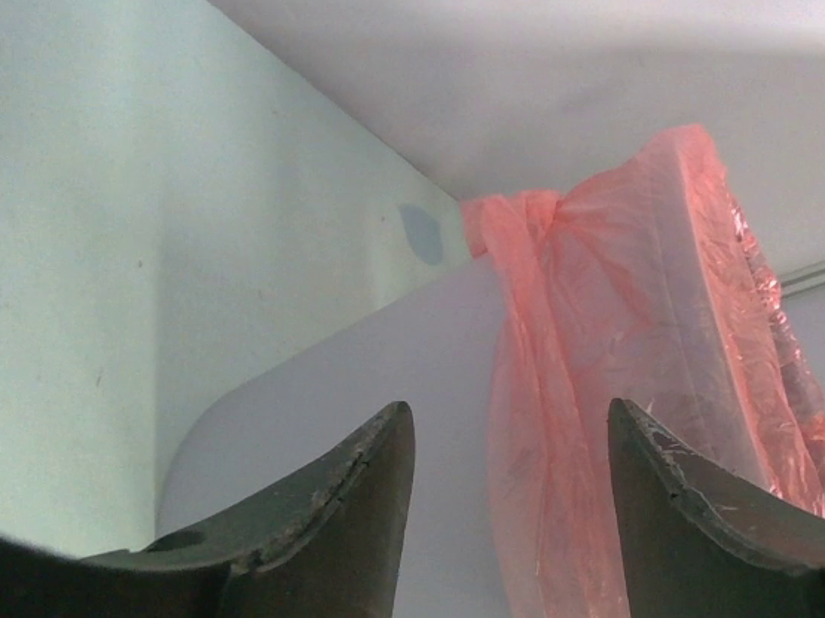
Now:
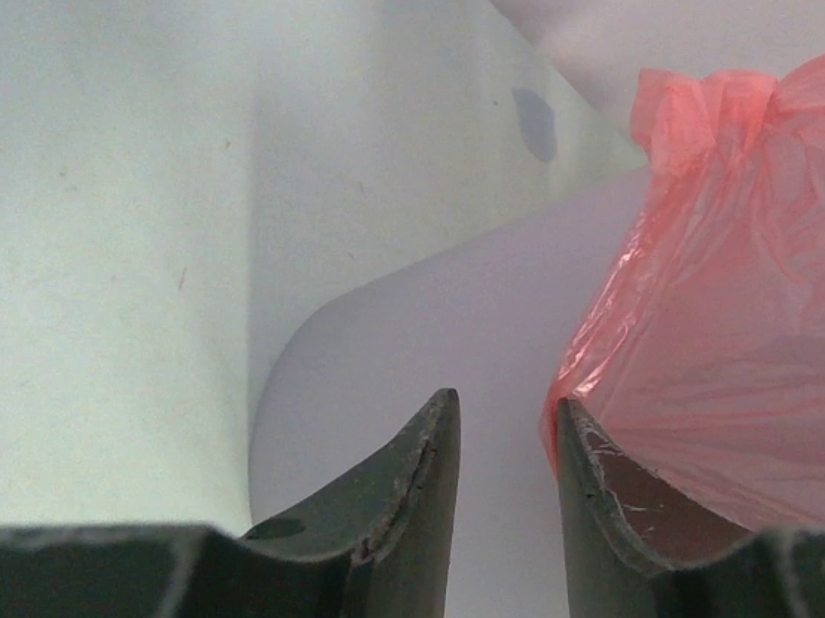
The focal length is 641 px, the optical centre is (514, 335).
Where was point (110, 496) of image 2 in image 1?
hidden
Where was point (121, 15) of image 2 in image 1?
[50, 167]
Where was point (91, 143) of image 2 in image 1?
[22, 269]
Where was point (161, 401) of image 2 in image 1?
[78, 481]
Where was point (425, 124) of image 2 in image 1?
[318, 239]
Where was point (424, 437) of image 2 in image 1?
on the gripper
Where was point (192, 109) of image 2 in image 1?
[109, 237]
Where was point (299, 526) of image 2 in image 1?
on the gripper
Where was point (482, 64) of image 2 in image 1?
[370, 187]
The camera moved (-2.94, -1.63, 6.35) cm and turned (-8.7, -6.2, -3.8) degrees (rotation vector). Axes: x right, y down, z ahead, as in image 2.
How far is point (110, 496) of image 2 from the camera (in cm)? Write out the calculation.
In image 1: hidden, so can't triangulate
Depth ≈ 21.4 cm
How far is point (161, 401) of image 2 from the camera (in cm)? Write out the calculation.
In image 1: (78, 481)
Lens distortion: small
Corrected for the turn = (78, 481) rotated by (8.7, 6.2, 3.8) degrees = (175, 351)
Disparity in y = 351 − 401 = -50 px
Pixels from centre = 351 − 335 = 16 px
Depth = (focal length × move down − pixels from centre × move ahead) / disparity = (641 × (-1.63) − 16 × 6.35) / (-50) = (-1044.83 − 101.6) / (-50) = -1146.43 / (-50) = 22.9 cm
